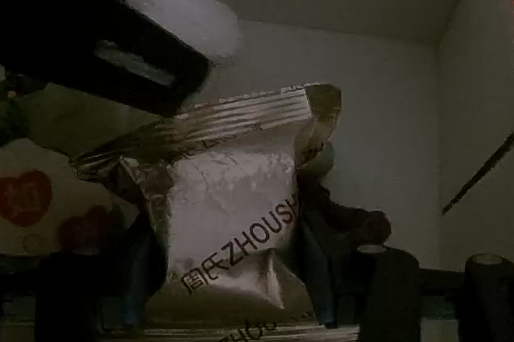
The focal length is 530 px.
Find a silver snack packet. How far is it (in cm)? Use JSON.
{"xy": [211, 171], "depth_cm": 11.7}
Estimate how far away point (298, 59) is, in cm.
26.1
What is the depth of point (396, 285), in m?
0.080
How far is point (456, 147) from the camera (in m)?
0.216
